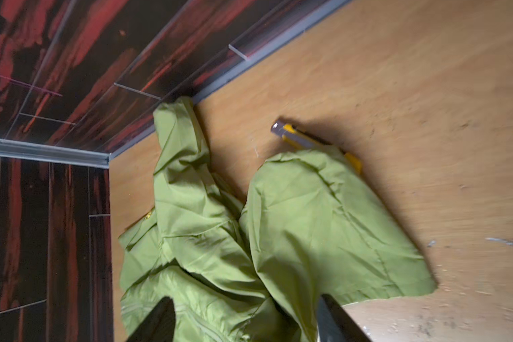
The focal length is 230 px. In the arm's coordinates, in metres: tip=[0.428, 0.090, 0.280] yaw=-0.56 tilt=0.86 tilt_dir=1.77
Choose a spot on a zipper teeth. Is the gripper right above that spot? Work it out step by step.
Zipper teeth: pixel (217, 339)
Spot straight below the gripper: (361, 241)
Offset right in the image ~ -0.181 m
Offset up in the image ~ -0.136 m
Image right, in the arm's axes = (cos(yaw), sin(yaw)) = (cos(-0.56), sin(-0.56)) = (0.847, -0.531)
Image up, in the arm's axes = (-sin(yaw), cos(yaw)) = (0.531, 0.847)
Move = offset right * image right + offset up * image up = -0.181 * (0.847, -0.531) + (-0.136) * (0.531, 0.847) = (-0.226, -0.019) m
Goal = tip + move = (0.428, 0.090) + (-0.226, -0.019) = (0.202, 0.071) m
Distance to move = sqrt((-0.226)**2 + (-0.019)**2) = 0.227 m
Lined up (within 0.02 m)? 0.227 >= 0.02, so no
